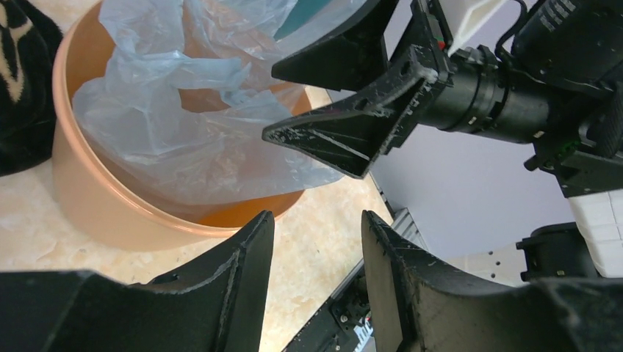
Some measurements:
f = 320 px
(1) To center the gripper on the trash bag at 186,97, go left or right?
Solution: Left
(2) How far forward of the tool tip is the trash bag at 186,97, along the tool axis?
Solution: 12.6 cm
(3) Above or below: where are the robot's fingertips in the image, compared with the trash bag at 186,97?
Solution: Below
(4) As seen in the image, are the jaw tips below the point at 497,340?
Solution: No
